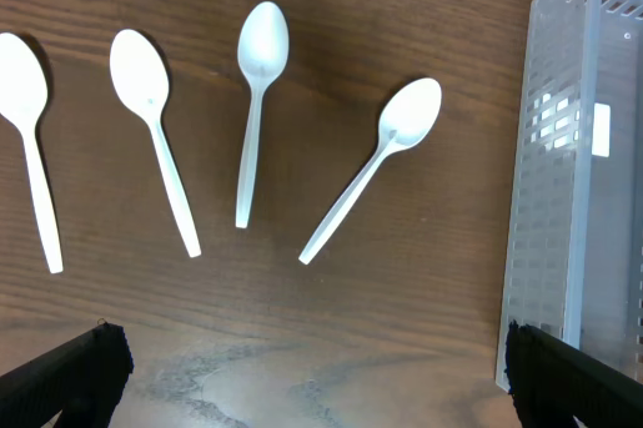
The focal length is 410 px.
Query: Scrolling through this picture from its upper end, which of the spoon at (411, 111) or the white plastic utensil at (264, 43) do you come across first?
Result: the white plastic utensil
Query: Is it true or false that the spoon at (411, 111) lies on the side of the white plastic utensil at (264, 43) opposite the right?
Result: false
Query: With scissors working down from the picture's top, which of the spoon at (411, 111) or the white plastic utensil at (264, 43) do they reach first?
Result: the white plastic utensil
Query: Approaching the white plastic utensil at (264, 43) to sweep it over to the spoon at (411, 111): come at it from the left or right, in camera terms?
Result: left
